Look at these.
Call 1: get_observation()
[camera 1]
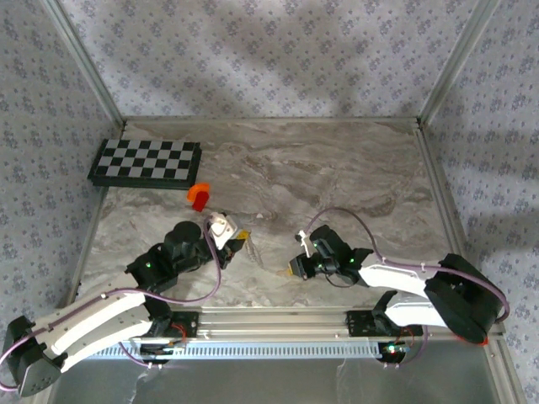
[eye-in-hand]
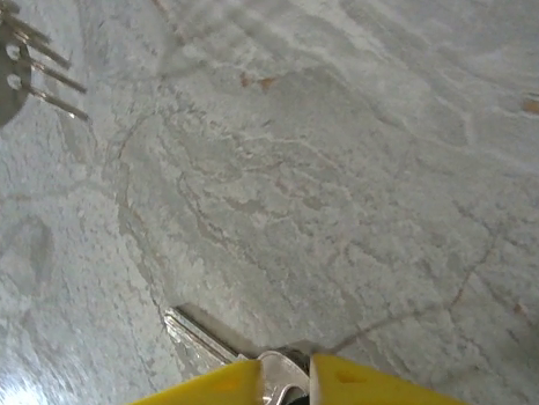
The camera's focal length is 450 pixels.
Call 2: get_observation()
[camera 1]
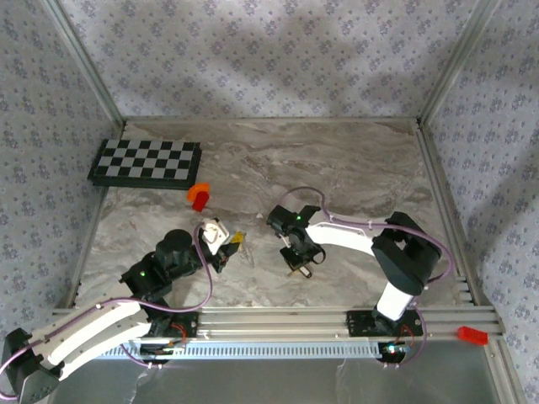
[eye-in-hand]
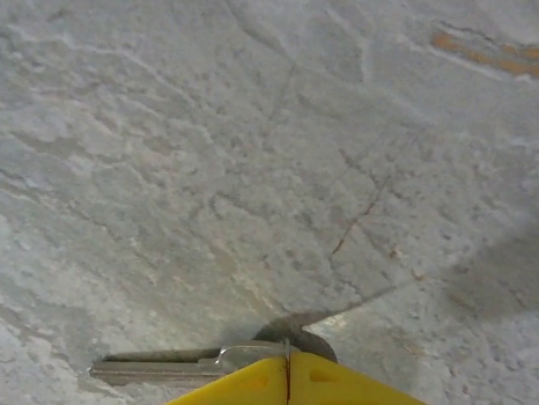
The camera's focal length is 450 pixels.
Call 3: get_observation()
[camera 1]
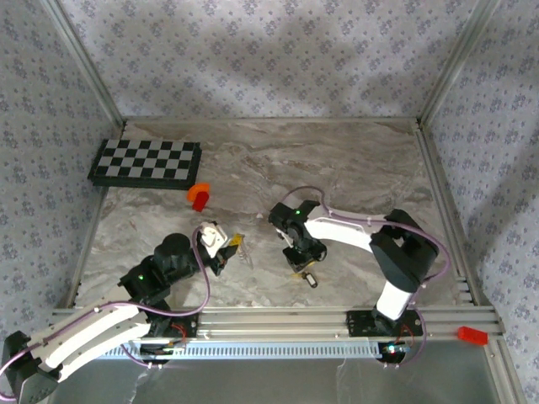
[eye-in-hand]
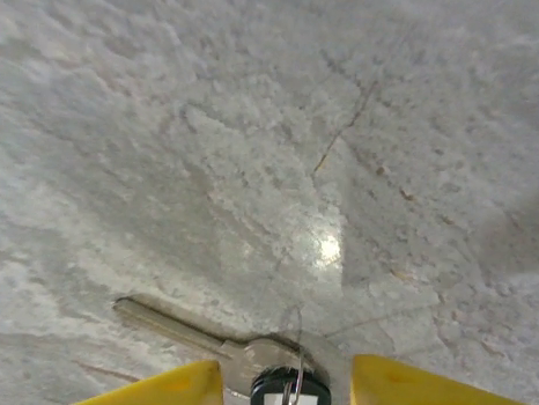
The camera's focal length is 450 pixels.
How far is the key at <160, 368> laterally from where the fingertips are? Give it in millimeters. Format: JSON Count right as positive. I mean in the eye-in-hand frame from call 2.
{"right_mm": -31}

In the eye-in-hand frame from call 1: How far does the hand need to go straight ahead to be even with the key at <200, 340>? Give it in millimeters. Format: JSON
{"answer_mm": 30}

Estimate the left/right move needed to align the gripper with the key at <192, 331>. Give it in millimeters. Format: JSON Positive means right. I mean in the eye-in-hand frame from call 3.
{"right_mm": -23}

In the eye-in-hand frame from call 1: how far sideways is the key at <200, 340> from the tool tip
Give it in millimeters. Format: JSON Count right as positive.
{"right_mm": -24}

